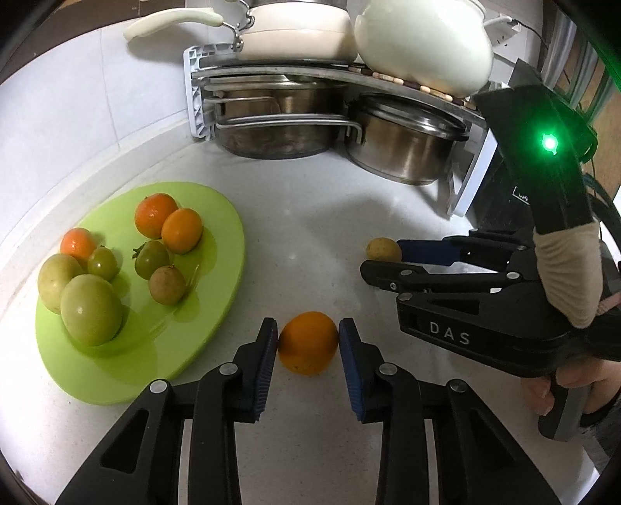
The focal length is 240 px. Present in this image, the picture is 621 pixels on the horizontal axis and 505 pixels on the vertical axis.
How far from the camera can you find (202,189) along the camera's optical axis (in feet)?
0.69

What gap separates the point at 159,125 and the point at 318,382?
397 mm

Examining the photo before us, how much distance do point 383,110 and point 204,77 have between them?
0.25 metres

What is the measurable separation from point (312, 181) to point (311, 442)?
251 millimetres

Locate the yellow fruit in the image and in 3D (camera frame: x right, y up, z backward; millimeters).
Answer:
(382, 248), at (55, 11, -170)

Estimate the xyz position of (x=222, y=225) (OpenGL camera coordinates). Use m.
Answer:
(-0.069, 0.030, -0.182)

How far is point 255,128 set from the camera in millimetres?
256

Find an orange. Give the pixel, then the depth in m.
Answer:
[307,349], 0.111 m

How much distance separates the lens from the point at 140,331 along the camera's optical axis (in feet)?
0.42

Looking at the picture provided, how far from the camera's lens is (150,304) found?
0.14 m

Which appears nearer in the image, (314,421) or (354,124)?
(314,421)

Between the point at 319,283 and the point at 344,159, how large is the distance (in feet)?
0.71

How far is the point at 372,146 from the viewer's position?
0.26 m

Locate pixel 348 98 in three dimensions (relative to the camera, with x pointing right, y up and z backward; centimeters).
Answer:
(5.8, 23.4, -27.9)

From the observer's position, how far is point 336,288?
0.564ft

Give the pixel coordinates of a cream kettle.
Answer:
(423, 50)

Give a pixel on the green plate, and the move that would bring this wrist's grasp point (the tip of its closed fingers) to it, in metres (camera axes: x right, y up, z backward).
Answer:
[217, 272], offset (-0.062, 0.029, -0.025)

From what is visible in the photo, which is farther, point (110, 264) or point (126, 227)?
point (126, 227)

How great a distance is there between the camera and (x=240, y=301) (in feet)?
0.52

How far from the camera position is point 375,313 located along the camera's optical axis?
160 mm

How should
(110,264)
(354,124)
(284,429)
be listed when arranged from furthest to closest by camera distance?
1. (354,124)
2. (110,264)
3. (284,429)
